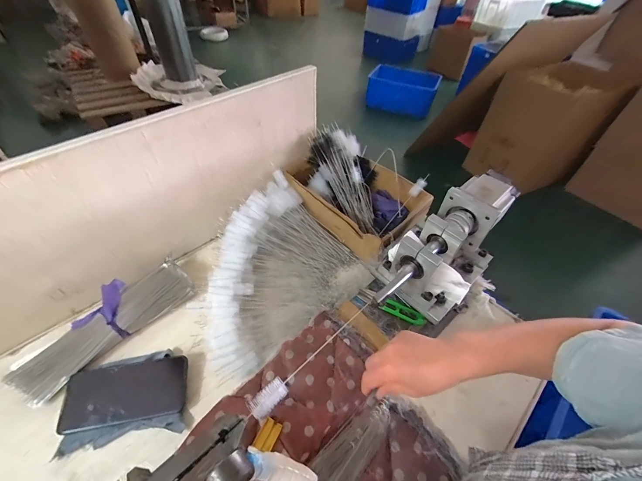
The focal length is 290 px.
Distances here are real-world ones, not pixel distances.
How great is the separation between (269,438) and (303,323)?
18.0cm

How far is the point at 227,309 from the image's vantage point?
1.572ft

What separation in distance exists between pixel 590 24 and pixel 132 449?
2.287 metres

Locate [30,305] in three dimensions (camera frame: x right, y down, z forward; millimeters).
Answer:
(-456, 102, 457)

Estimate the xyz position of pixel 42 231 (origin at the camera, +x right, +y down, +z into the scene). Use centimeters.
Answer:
(-39.4, -1.3, 41.2)

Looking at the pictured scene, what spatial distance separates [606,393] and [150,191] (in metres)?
0.623

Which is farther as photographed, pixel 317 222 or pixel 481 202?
pixel 317 222

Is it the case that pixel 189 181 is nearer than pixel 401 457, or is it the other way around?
pixel 401 457

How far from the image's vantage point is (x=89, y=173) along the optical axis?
0.405 m

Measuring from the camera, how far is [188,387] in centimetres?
43.8

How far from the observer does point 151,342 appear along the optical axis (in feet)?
1.669

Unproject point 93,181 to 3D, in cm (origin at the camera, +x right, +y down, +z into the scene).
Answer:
(-32.4, -8.5, 41.4)

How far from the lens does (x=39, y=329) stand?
1.587 ft

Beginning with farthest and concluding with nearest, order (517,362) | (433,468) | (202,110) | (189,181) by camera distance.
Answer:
(189,181)
(202,110)
(433,468)
(517,362)

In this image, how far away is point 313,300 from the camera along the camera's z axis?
1.755ft

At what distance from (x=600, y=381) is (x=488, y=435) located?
0.669 feet

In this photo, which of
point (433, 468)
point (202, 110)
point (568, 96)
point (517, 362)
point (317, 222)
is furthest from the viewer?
point (568, 96)

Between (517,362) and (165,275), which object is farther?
(165,275)

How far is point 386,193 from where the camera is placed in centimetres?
68.8

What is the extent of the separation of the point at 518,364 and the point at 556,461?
11.4 cm

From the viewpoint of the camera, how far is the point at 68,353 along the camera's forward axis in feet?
1.440

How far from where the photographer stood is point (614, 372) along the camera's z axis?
10.42 inches

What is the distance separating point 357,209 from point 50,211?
1.666 ft
